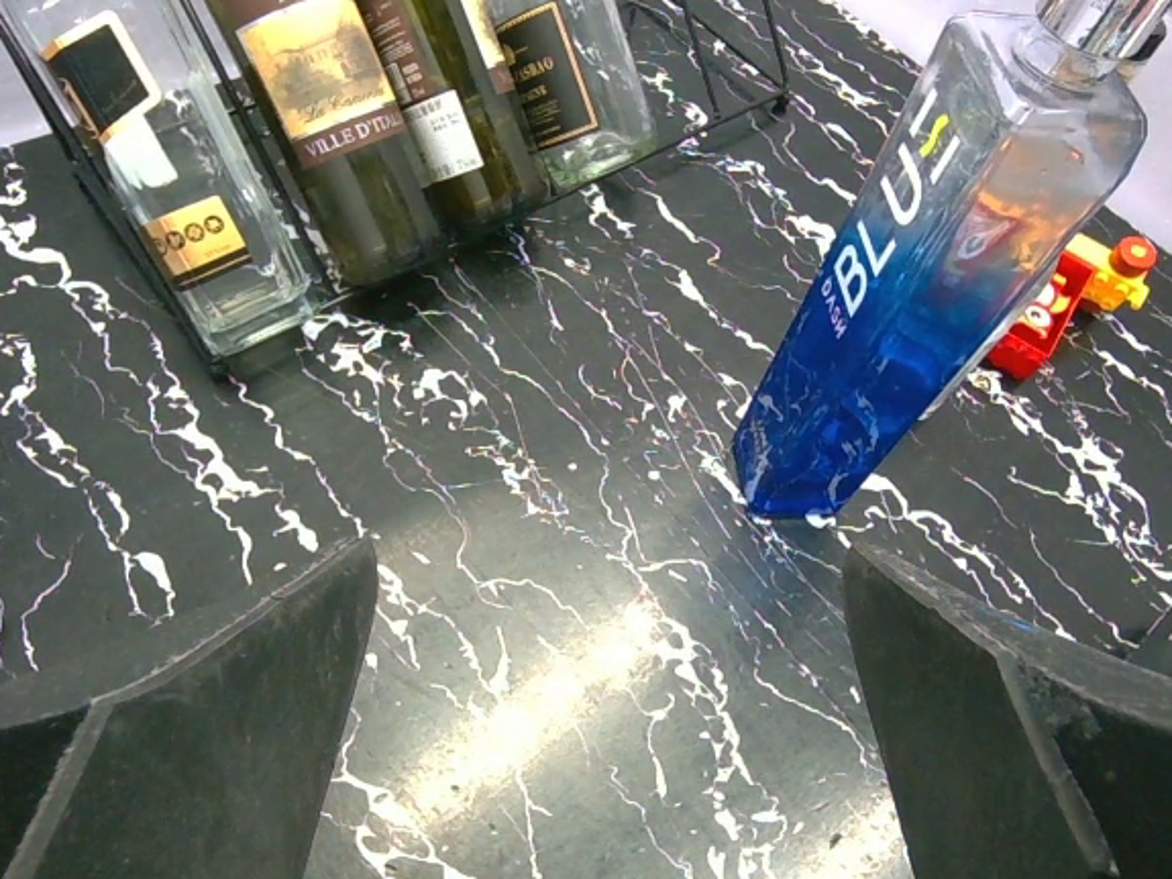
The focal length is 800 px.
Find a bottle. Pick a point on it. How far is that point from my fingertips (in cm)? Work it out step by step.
Where the fingertips would meet: at (608, 561), depth: about 14.9 cm
Bottle: at (1016, 135), depth: about 24.9 cm
Forward = object depth - fingertip depth = 24.9 - 14.9 = 10.0 cm
Right of the fingertips: about 12.7 cm
Down from the fingertips: about -12.1 cm
Total distance = sqrt(forward^2 + right^2 + down^2) = sqrt(10.0^2 + 12.7^2 + (-12.1)^2) = 20.2 cm
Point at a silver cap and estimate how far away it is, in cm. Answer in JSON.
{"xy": [1103, 9], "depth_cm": 22.8}
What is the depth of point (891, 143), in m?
0.303
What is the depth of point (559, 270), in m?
0.550
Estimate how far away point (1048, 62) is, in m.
0.246
